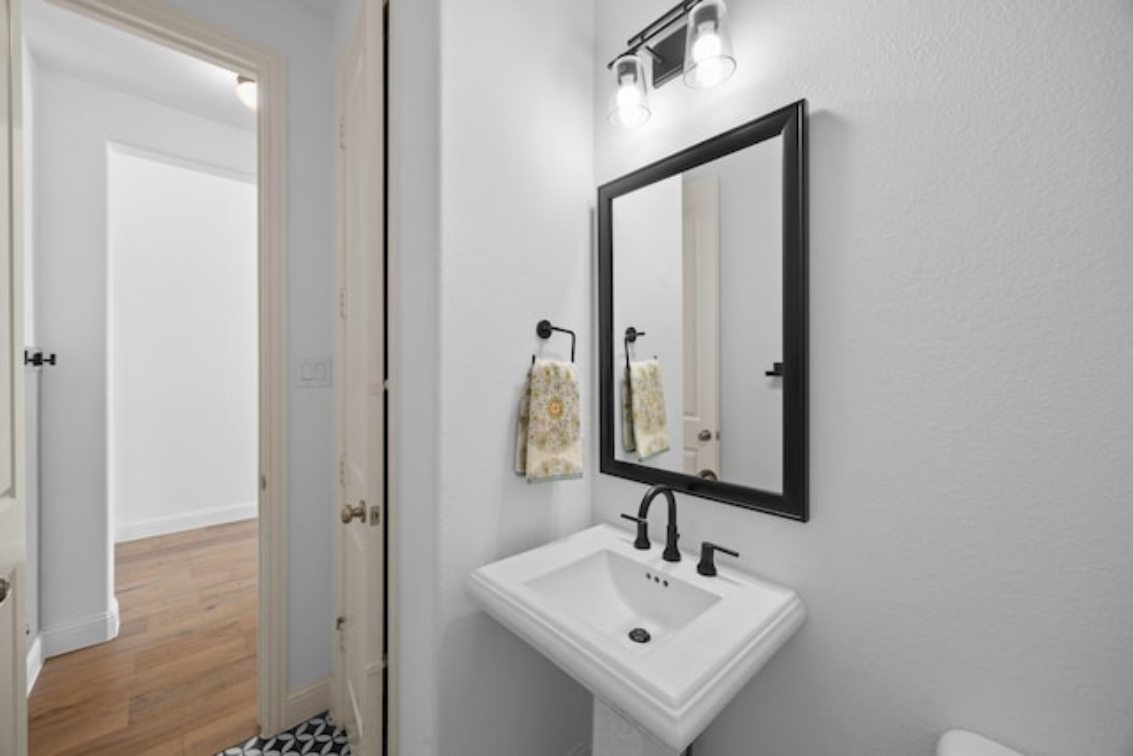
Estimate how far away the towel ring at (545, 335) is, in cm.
120.9
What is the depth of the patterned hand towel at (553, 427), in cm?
116.7
